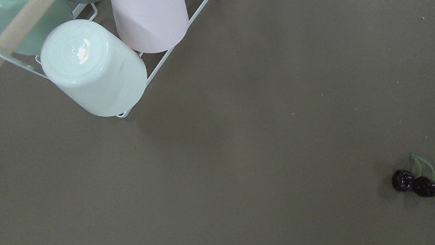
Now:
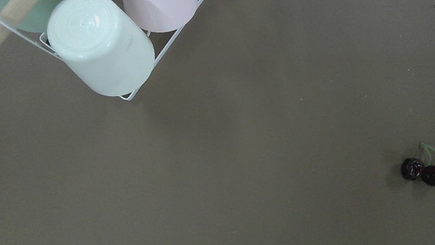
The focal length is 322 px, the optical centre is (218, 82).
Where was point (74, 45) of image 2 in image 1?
[66, 71]
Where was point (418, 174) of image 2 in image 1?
[409, 186]
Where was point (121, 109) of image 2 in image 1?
[116, 126]
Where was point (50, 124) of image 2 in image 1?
[46, 143]
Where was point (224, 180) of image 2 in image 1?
[218, 194]
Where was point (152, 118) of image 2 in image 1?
[146, 135]
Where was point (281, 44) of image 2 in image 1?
[272, 59]
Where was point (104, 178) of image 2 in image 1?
[100, 195]
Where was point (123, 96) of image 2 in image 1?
[117, 115]
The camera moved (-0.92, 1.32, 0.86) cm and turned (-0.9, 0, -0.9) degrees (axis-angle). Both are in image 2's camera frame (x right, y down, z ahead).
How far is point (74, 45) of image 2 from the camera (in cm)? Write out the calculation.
Same point in image 1: (66, 71)
Lens distortion: small
With the camera's turn undone = (66, 71) rotated by (0.9, 0, 0.9) degrees = (66, 64)
Shift in y = 64 - 45 = 19 px
Pixels from centre = 64 - 82 = -18 px
Depth = (focal length · move down - pixels from centre · move ahead) / shift = (322 · 1.32 - (-18) · 0.86) / 19 = (425.04 - (-15.48)) / 19 = 440.52 / 19 = 23.2 cm
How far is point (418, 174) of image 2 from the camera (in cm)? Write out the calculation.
Same point in image 1: (409, 186)
Lens distortion: small
With the camera's turn undone = (409, 186) rotated by (0.9, 0, 0.9) degrees = (406, 183)
Shift in x = 406 - 418 = -12 px
Pixels from centre = 406 - 218 = 188 px
Depth = (focal length · move right - pixels from centre · move ahead) / shift = (322 · (-0.92) - 188 · 0.86) / (-12) = (-296.24 - 161.68) / (-12) = -457.92 / (-12) = 38.2 cm
